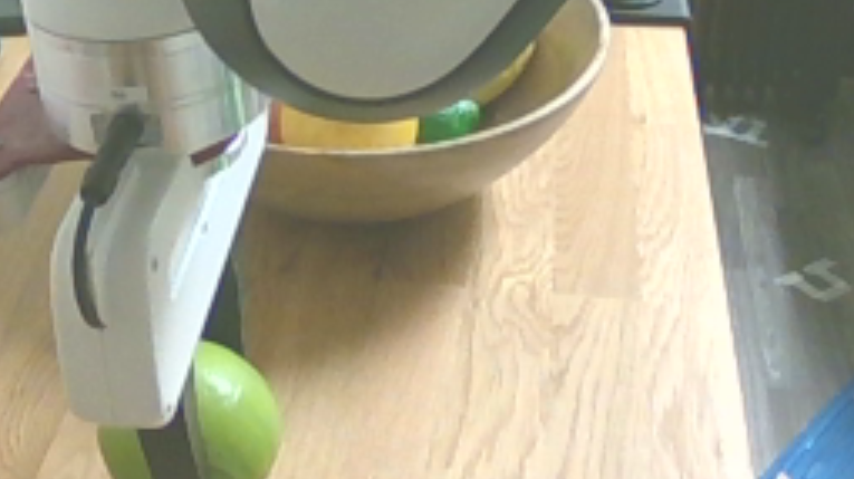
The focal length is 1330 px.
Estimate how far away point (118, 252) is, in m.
0.43
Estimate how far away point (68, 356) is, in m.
0.44
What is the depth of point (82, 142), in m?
0.47
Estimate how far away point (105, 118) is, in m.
0.46
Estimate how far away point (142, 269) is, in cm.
42.7
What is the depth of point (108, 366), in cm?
43.9
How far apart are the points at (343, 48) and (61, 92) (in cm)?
15.6
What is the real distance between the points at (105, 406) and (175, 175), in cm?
8.1
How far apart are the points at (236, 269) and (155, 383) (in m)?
0.15
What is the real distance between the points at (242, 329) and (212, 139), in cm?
15.9
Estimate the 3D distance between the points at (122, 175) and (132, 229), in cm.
2.3
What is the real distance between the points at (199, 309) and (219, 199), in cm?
4.9
